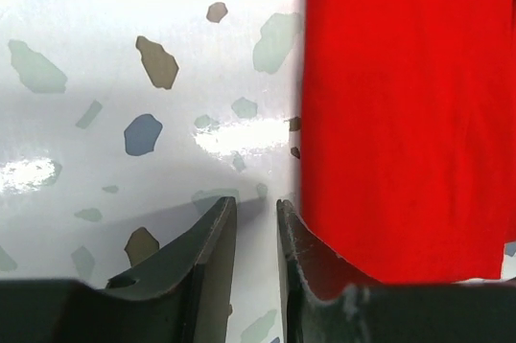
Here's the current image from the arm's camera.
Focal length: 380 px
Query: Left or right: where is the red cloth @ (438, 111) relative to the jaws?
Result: right
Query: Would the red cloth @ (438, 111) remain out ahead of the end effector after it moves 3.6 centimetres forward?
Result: yes
